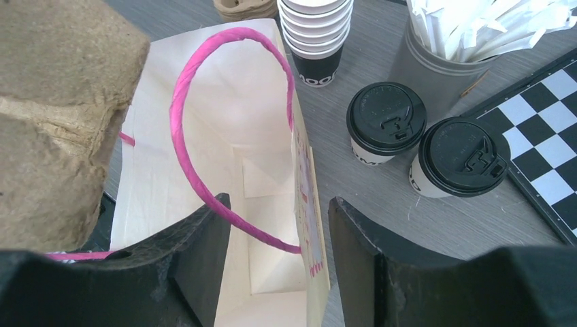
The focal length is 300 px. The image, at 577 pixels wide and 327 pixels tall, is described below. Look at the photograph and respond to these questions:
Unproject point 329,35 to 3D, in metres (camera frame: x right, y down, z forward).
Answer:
(0.053, -0.155, 0.347)

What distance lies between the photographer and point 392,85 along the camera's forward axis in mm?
341

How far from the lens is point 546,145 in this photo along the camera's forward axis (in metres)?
0.392

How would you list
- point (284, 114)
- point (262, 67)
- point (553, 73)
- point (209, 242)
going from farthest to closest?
point (553, 73) > point (284, 114) > point (262, 67) > point (209, 242)

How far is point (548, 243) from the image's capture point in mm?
380

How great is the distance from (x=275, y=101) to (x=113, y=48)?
24.0cm

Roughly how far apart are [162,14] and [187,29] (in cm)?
6.8

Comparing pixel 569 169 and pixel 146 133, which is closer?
pixel 146 133

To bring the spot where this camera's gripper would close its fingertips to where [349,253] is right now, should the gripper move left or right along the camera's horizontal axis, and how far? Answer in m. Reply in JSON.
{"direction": "right", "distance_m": 0.025}

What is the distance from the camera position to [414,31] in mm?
311

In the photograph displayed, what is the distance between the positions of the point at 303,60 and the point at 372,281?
0.371m

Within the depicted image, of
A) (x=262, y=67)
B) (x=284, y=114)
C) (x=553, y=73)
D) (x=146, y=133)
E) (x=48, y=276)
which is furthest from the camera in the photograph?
(x=553, y=73)

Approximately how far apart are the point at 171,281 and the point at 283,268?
36.7 centimetres

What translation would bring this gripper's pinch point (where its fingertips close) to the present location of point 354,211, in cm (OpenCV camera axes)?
(3.1, 0.0, -3.0)

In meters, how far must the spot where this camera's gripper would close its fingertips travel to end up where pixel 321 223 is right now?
0.288

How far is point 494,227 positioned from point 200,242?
1.430 feet

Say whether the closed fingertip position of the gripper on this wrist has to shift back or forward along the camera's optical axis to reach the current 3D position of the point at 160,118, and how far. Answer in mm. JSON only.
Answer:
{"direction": "forward", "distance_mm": 87}

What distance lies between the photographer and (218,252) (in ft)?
0.391

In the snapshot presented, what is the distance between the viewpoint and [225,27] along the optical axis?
0.678 feet

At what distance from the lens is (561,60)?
422mm

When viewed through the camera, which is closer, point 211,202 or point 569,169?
point 211,202

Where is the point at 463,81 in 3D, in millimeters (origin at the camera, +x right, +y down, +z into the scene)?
(199, -96, 326)

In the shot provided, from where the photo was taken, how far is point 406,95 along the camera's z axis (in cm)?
33.7

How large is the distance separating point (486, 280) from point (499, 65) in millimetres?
542

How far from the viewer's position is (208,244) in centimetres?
10.4

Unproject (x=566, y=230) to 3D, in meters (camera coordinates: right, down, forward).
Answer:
(0.352, 0.079, 0.365)

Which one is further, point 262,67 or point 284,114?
point 284,114
